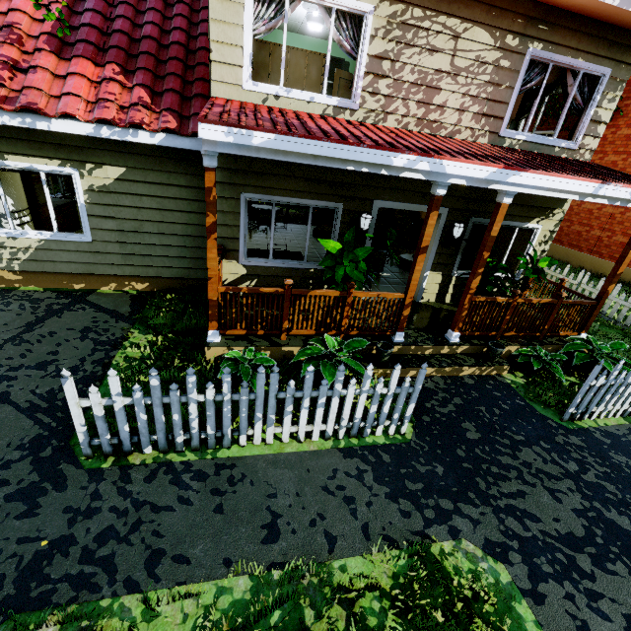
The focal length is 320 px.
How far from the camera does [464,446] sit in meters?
4.48

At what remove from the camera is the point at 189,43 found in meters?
6.32

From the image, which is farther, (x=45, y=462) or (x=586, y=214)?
(x=586, y=214)

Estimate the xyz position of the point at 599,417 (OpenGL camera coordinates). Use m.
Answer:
(4.86, -1.74, -5.39)

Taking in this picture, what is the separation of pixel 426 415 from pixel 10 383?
5994 millimetres

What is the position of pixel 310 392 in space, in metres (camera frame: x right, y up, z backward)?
(-0.07, -0.94, -3.82)

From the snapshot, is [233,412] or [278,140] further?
[233,412]

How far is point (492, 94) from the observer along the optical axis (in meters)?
5.95

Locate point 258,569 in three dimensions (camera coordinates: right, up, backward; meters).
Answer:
(-0.50, -2.25, -2.80)

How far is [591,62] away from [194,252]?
8.76 meters

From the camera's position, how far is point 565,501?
3893mm

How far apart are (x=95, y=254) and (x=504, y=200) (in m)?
7.90

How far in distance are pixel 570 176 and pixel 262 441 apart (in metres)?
5.99

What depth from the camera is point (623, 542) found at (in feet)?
11.6

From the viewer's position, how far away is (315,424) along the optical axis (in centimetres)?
409

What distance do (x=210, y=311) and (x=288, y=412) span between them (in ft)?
6.82

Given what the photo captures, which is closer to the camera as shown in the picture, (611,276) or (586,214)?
(611,276)

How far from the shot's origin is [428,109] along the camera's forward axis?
19.2 feet

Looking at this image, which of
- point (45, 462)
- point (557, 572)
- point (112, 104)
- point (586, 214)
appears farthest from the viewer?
point (586, 214)

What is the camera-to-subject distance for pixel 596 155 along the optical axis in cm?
1426

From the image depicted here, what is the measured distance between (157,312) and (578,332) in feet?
29.4

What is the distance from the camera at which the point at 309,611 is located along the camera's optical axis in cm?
266

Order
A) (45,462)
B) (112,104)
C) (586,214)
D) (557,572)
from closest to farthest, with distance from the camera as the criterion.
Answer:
(557,572)
(45,462)
(112,104)
(586,214)
